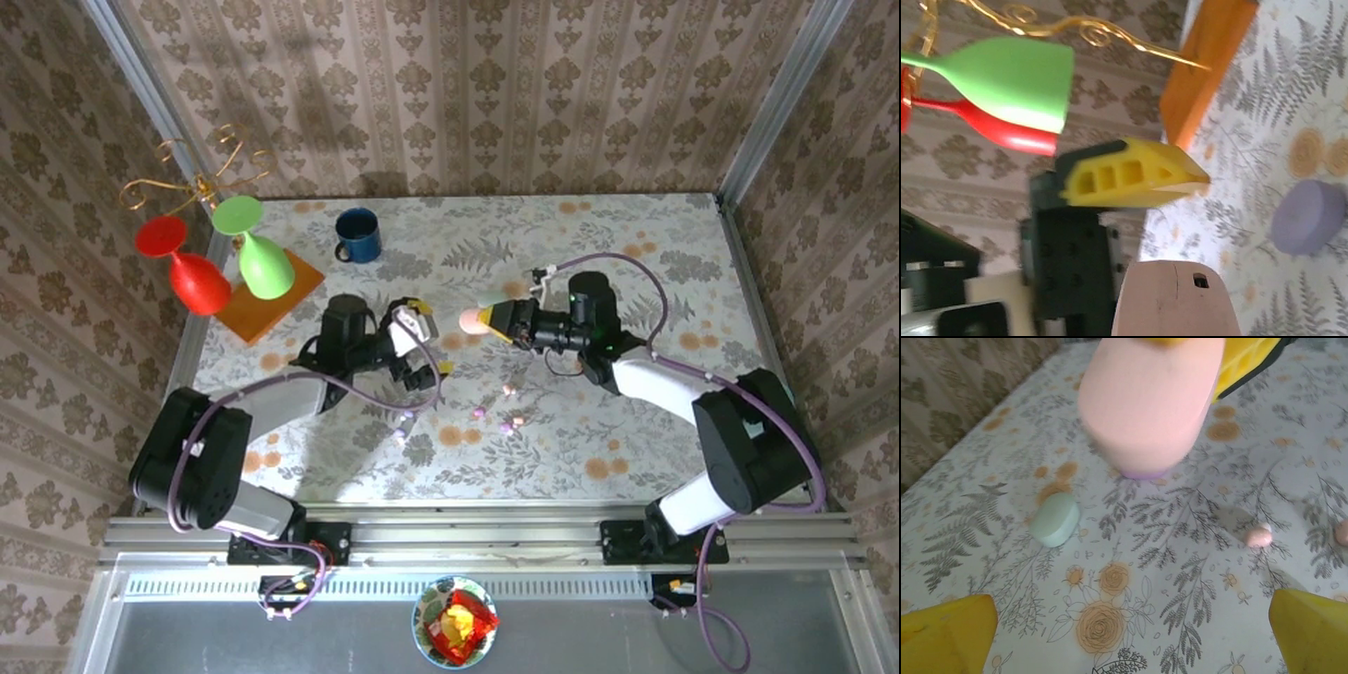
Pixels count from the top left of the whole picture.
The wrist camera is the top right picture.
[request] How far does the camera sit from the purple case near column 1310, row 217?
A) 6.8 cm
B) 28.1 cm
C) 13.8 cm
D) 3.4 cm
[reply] B)
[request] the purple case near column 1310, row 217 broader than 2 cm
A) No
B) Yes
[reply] B)
